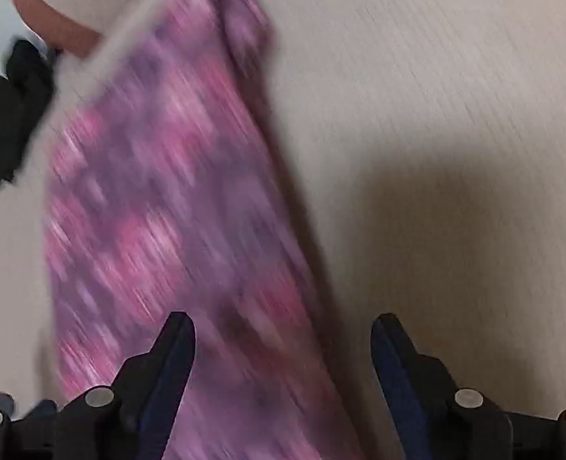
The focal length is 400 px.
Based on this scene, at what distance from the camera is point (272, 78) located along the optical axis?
14.6 centimetres

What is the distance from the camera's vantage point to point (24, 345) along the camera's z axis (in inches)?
12.87

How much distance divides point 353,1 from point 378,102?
4.8cm

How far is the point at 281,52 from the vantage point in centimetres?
14.6

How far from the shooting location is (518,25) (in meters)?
0.082

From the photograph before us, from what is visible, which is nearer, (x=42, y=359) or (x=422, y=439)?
(x=422, y=439)

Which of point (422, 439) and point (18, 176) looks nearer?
point (422, 439)

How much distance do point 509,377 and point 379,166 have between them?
0.066m

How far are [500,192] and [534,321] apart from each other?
3.1 cm

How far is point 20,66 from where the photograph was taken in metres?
0.469

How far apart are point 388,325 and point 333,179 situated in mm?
50

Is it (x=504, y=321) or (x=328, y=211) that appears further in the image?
(x=328, y=211)

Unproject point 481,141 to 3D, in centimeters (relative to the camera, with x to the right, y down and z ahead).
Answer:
(5.0, -2.2, 8.8)

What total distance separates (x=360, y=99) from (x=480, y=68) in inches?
1.54

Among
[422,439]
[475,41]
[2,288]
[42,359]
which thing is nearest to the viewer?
[422,439]

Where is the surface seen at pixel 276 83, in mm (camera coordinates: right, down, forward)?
(-3, -56, 145)

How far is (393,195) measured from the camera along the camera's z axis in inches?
4.06

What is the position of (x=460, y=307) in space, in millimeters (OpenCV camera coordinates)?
(42, 19, 85)

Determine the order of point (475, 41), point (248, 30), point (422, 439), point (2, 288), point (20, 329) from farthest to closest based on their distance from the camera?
point (2, 288) → point (20, 329) → point (248, 30) → point (475, 41) → point (422, 439)

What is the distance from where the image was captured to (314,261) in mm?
117

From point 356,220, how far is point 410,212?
0.055ft

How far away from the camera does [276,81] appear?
145 mm

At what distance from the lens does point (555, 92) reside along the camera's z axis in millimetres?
75
